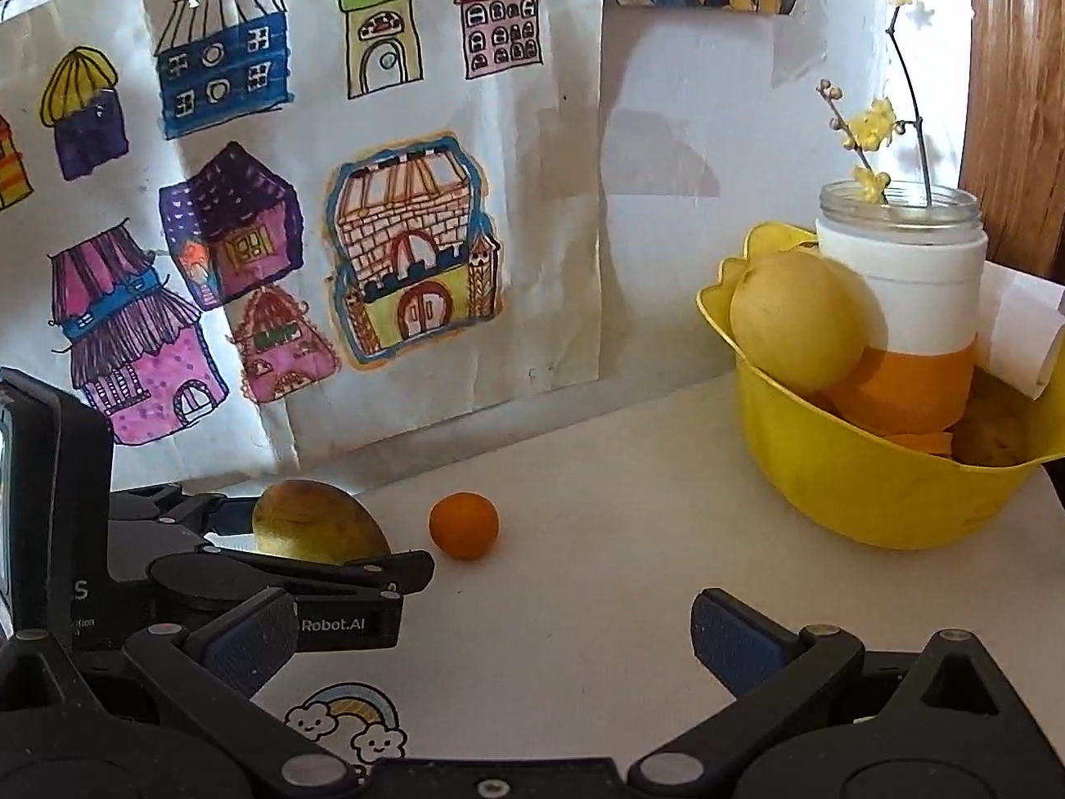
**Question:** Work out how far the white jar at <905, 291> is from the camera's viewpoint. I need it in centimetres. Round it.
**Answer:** 20 centimetres

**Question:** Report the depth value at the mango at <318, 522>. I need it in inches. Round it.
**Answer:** 11 inches

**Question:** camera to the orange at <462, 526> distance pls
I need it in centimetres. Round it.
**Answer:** 29 centimetres

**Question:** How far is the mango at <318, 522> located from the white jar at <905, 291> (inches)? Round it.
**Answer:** 11 inches

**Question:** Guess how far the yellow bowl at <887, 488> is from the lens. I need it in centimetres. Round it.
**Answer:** 21 centimetres

